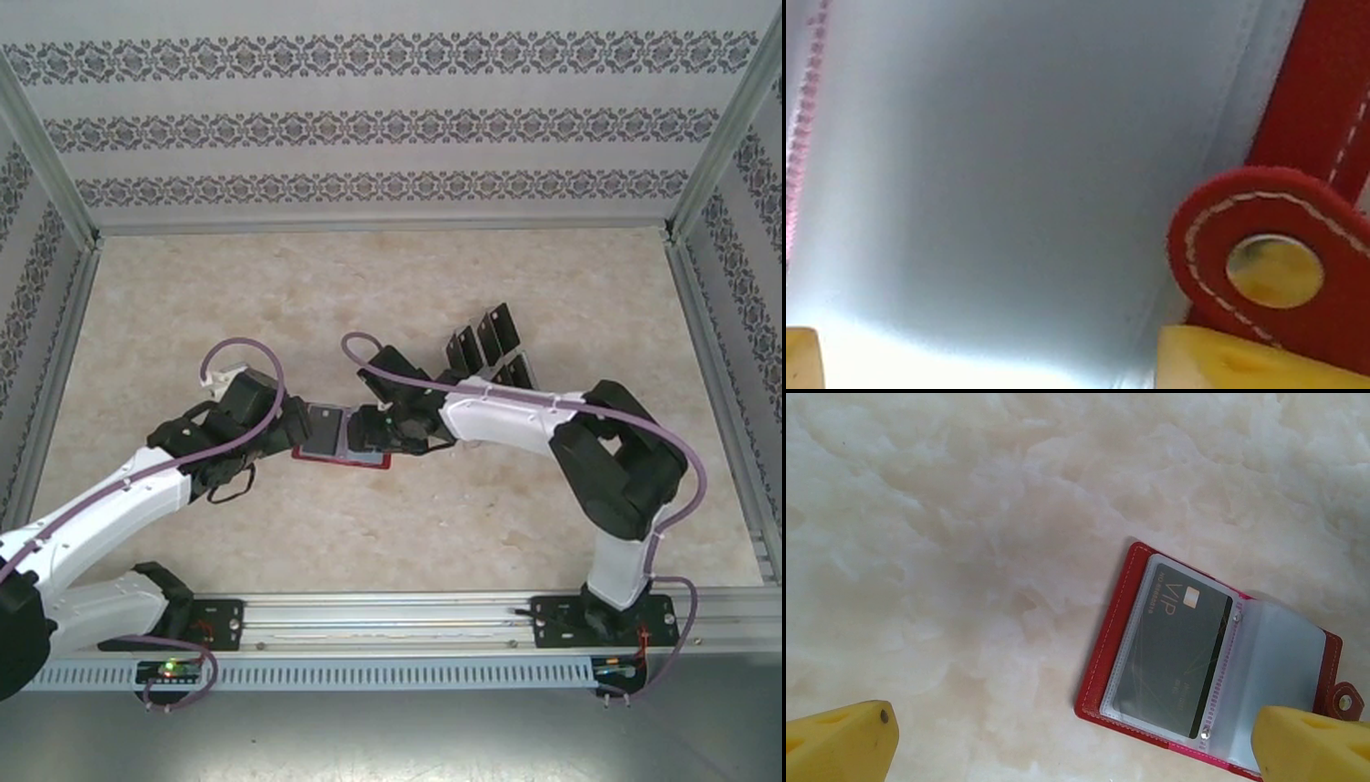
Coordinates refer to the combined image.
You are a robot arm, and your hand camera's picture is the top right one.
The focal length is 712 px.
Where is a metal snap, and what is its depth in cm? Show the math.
Position in the image: (1311, 276)
Opposite edges: (1226, 271), (1322, 271)
Size in the image = 1322 - 1226 = 96 px
Physical size ~ 1.0 cm
Distance from the camera = focal length * physical size / size in the image = 712 * 1.0 / 96 = 7.4 cm
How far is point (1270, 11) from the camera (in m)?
0.083
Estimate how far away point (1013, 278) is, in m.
0.102
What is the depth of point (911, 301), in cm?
10.9
